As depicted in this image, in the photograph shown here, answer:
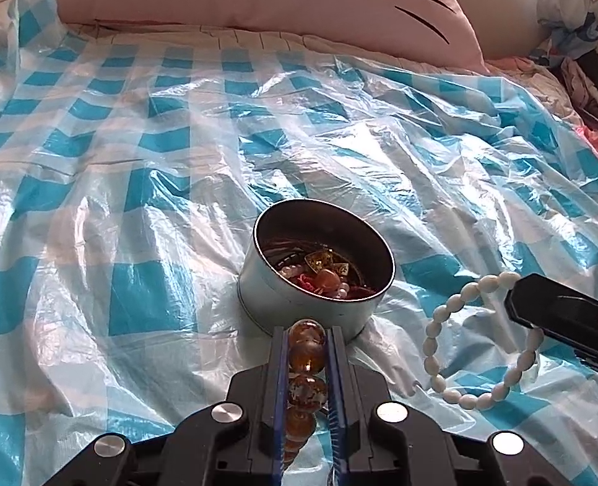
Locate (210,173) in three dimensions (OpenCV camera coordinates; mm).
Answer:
(-79, -62, 332)

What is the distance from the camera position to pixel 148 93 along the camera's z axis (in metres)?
0.486

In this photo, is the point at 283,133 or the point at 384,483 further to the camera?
the point at 283,133

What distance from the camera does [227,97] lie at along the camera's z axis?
0.526 metres

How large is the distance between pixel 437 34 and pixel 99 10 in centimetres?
80.2

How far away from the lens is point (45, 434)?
0.437ft

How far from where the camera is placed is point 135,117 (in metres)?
0.432

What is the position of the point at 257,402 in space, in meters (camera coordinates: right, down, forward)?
(-0.010, 0.038, 0.085)

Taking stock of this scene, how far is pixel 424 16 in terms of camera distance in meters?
0.787

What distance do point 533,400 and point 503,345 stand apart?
0.199ft

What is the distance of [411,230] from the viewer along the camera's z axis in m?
0.322

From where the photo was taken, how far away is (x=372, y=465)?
0.064m

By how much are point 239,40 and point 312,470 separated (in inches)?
31.83

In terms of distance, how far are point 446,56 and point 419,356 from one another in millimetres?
861

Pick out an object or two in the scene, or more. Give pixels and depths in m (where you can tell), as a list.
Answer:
- round metal tin [317, 273]: 0.262 m
- amber bead bracelet [306, 354]
- white bead bracelet [465, 335]
- blue-checked plastic sheet [57, 212]: 0.252 m

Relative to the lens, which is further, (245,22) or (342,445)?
(245,22)

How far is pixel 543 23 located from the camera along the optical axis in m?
1.059

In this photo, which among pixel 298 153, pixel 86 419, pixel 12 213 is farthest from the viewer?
pixel 298 153
